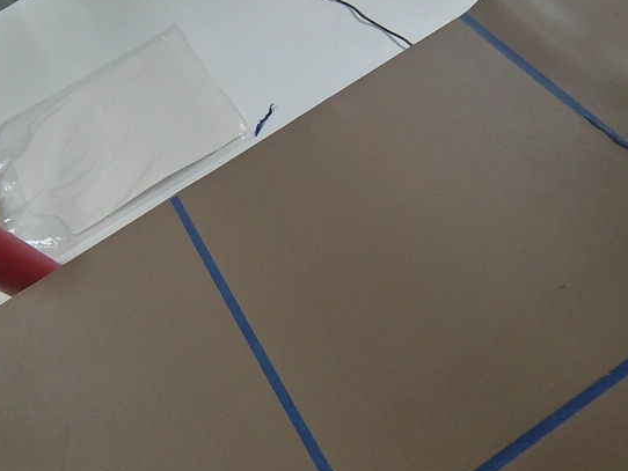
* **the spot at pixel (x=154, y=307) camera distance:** 54.9cm
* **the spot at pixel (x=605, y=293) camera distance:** 46.0cm
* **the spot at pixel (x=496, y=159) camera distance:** 54.0cm
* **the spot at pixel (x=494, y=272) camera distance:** 49.0cm
